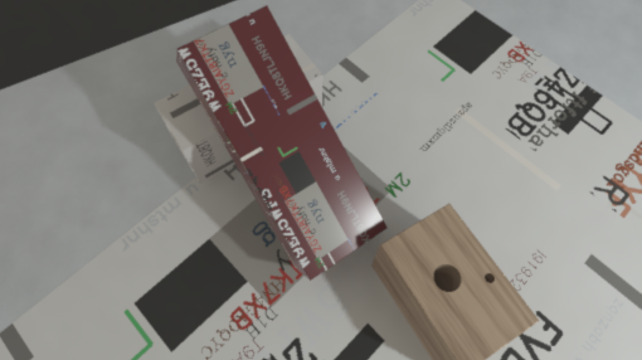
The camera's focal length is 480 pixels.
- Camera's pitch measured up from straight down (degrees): 24
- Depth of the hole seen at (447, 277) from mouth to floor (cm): 2.8
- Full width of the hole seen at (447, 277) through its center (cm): 1.7
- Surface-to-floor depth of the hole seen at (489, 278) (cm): 1.0
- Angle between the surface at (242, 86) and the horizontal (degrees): 31
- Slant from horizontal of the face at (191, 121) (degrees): 0
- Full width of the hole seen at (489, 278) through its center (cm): 0.6
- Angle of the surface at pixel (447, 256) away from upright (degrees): 90
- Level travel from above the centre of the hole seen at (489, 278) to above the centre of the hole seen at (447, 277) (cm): 2.6
